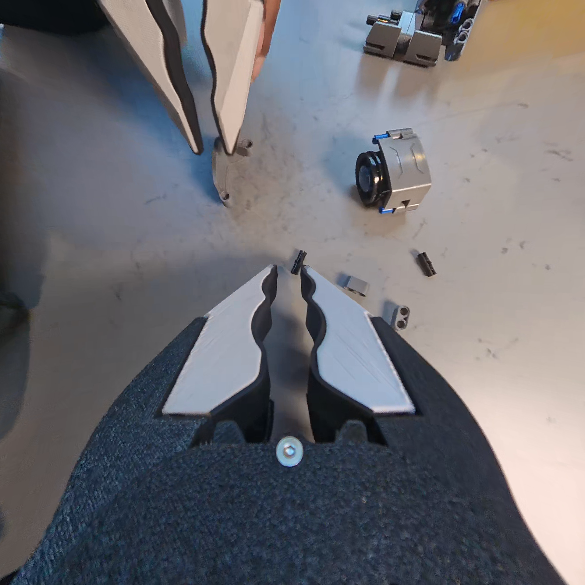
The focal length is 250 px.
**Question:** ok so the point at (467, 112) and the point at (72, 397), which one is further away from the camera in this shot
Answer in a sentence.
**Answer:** For the point at (467, 112) versus the point at (72, 397), the deeper object is the point at (467, 112).

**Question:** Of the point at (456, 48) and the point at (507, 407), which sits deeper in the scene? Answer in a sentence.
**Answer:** Comparing the point at (507, 407) and the point at (456, 48), the more distant object is the point at (456, 48).

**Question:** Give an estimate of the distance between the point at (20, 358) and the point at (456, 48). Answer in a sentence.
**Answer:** The real-world distance between the point at (20, 358) and the point at (456, 48) is approximately 13.8 inches.

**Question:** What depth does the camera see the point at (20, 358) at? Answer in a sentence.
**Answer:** The point at (20, 358) has a depth from the camera of 6.2 inches.

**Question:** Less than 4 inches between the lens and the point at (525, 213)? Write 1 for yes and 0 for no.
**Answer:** 0

